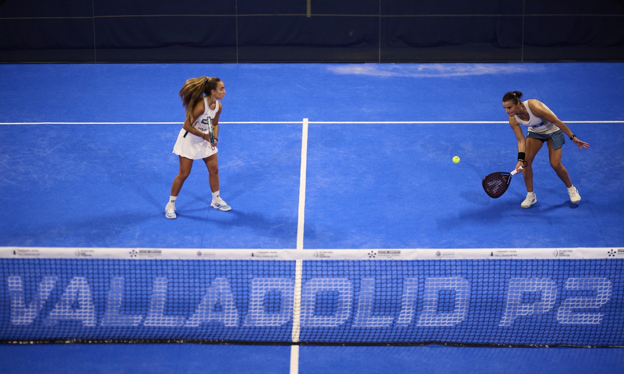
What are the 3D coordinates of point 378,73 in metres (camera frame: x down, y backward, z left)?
(-2.51, -27.22, -1.47)

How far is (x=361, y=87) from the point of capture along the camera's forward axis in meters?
25.4

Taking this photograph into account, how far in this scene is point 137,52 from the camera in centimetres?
2928

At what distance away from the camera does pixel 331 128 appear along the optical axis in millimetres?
21203

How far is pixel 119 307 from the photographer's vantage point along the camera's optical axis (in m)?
11.9

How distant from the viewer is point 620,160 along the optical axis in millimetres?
18859

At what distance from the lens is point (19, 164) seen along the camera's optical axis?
18609 millimetres

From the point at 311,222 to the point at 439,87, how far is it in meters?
10.3

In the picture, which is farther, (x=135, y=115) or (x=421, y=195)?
(x=135, y=115)

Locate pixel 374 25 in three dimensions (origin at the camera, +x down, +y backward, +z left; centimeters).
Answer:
(-385, -2928, -148)

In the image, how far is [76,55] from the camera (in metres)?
29.2

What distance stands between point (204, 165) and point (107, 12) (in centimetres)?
1125

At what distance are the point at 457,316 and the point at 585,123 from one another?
10.6 metres

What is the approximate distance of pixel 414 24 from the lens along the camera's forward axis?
2923 centimetres

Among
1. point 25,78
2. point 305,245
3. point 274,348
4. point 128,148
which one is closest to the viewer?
point 274,348

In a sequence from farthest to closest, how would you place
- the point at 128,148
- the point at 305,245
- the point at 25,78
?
the point at 25,78 → the point at 128,148 → the point at 305,245

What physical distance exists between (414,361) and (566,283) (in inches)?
99.8

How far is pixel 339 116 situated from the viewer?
73.1 feet

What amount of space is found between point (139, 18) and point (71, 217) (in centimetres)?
1427

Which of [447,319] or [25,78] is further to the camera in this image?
[25,78]

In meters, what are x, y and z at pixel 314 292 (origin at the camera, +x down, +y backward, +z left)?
(1.07, -12.37, -0.03)

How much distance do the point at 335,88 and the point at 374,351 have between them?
1459 centimetres

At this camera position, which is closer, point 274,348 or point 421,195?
point 274,348
